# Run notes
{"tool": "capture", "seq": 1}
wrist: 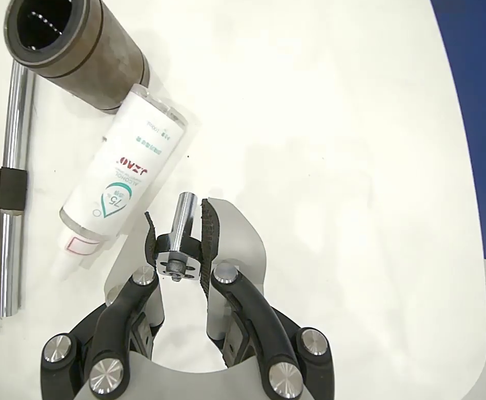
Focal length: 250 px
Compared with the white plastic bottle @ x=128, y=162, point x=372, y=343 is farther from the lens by 0.9 inches.
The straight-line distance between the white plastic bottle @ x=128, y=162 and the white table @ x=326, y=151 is 4.8 inches.
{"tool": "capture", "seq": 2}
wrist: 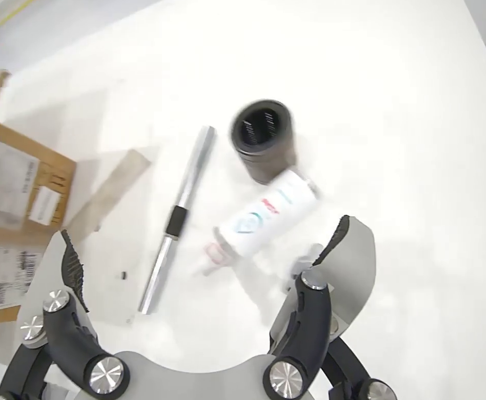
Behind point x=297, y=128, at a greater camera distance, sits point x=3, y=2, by 80.2 inches.
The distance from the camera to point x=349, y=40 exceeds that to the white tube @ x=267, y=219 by 2.8 inches.
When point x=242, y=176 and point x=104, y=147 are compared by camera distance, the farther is point x=104, y=147.
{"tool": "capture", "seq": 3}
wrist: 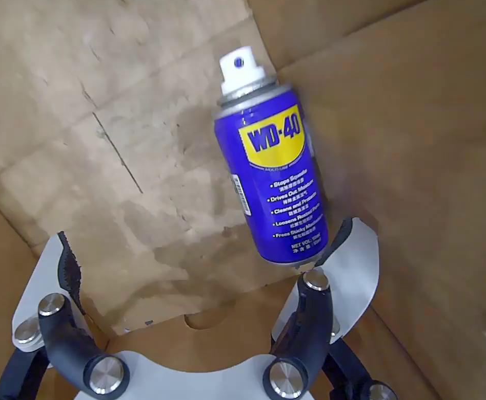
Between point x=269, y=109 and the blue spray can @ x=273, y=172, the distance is 1.2 inches.
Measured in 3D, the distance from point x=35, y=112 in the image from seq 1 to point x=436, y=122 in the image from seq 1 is 11.2 inches.
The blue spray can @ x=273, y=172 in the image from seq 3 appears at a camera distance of 4.9 inches.
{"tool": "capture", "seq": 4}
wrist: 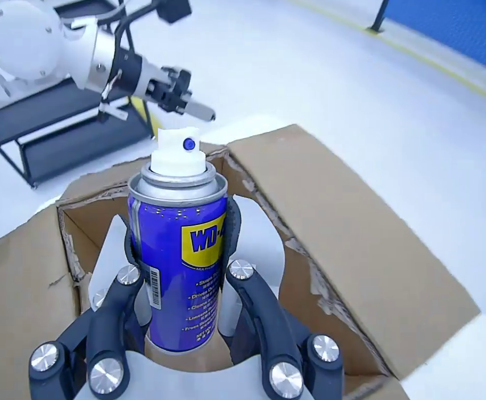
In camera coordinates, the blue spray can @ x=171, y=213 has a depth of 3.6 inches.
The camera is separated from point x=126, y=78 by 12.3 inches.
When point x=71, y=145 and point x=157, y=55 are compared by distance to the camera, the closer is point x=71, y=145.
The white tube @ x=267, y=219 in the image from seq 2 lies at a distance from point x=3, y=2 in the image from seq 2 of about 163.0 inches.
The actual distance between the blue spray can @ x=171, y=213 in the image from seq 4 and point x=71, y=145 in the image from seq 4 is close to 64.4 inches.
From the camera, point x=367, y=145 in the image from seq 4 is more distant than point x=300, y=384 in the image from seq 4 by 61.6 inches.
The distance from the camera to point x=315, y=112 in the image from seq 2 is 10.7 inches.
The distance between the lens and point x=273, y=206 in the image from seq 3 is 5.2 inches.
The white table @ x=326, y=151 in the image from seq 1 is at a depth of 6.4 inches.
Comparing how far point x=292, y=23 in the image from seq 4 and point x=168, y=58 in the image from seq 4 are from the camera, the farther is point x=292, y=23 in the image from seq 4.
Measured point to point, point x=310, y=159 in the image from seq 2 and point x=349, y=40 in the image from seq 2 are 5.8 inches apart.
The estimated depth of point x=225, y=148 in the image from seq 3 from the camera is 4.9 inches.
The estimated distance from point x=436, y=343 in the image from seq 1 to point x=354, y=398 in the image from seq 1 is 2.5 inches.
